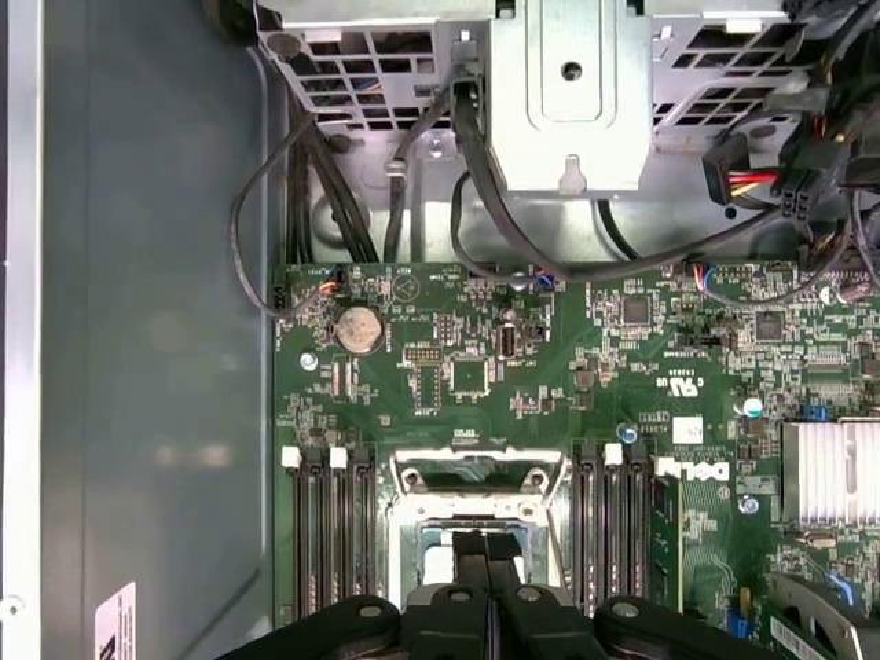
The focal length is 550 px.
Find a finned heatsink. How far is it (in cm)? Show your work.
Position in the image: (829, 459)
Edge pixels: (831, 424), (831, 524)
Apparent size = 524 - 424 = 100 px
Real size ~ 4.3 cm
Distance = focal length * real size / apparent size = 550 * 4.3 / 100 = 23.6 cm
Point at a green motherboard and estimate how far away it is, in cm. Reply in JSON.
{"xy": [624, 413], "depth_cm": 24.0}
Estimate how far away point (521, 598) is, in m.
0.113
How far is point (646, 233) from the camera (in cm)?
25.3
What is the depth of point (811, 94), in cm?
15.6
